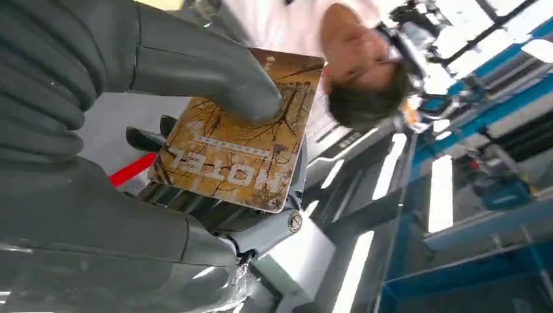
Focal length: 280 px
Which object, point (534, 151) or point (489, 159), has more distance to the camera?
point (534, 151)

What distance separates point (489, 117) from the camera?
3.72 meters

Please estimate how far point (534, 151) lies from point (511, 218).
1.44 meters

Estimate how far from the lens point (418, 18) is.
3.80 meters

